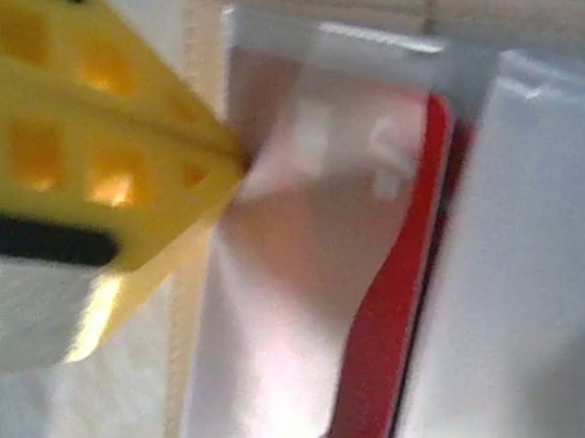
distance camera to point (453,213) (inches):
3.6
point (521,68) z distance from camera (inches):
3.3
dist the red card @ (373,387) to point (521,68) (inches):
1.9
Euclidean point (507,171)–point (397,383) (inches):
1.4
